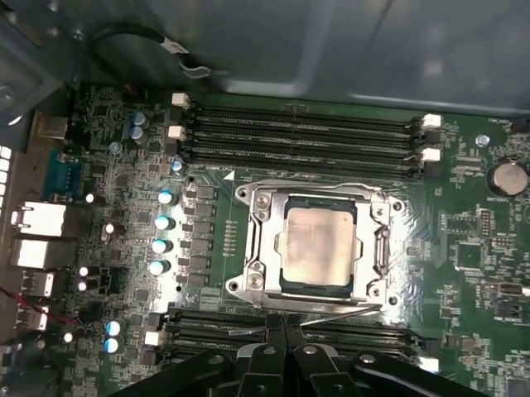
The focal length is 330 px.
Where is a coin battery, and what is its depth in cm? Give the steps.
Position in the image: (507, 175)
Opposite edges: (491, 191), (522, 167)
Size in pixels = √((522 − 491)² + (191 − 167)²) = 39 px
Physical size ≈ 2.3 cm
Distance from the camera = focal length × physical size ÷ size in pixels = 330 × 2.3 ÷ 39 = 19.5 cm
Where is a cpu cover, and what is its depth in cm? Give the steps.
Position in the image: (263, 240)
Opposite edges: (247, 241), (389, 256)
Size in pixels = √((389 − 247)² + (256 − 241)²) = 143 px
Physical size ≈ 8.3 cm
Distance from the camera = focal length × physical size ÷ size in pixels = 330 × 8.3 ÷ 143 = 19.2 cm
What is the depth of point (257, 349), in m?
0.11
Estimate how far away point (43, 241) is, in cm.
16.9
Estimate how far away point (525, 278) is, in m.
0.19
